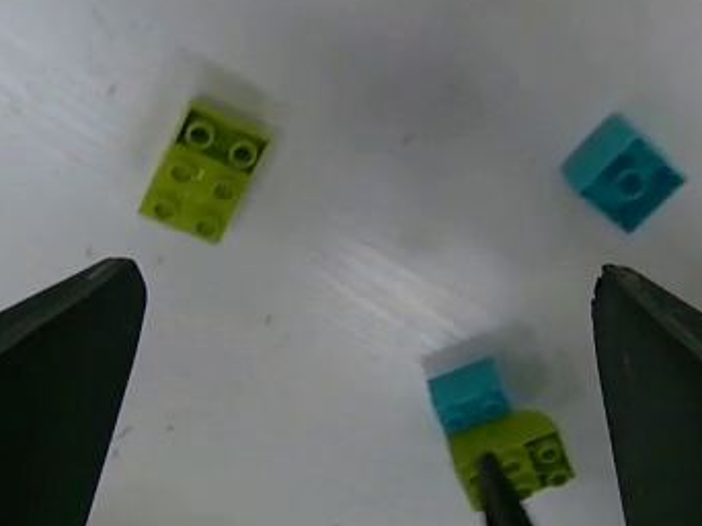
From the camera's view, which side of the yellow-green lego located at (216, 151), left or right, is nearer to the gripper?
right
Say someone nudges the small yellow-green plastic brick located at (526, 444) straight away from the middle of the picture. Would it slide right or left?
right
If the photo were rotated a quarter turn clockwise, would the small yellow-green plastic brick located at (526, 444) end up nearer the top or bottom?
bottom
